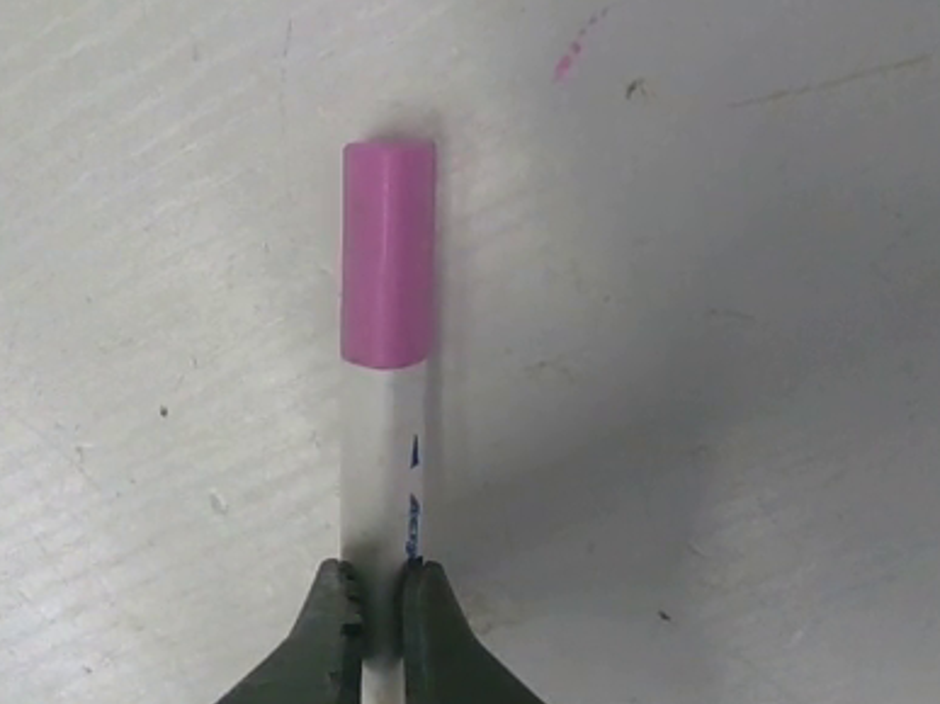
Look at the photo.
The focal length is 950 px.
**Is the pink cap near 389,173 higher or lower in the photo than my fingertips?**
higher

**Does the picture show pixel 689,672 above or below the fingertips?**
below

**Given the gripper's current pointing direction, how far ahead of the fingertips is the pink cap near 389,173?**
about 0.030 m

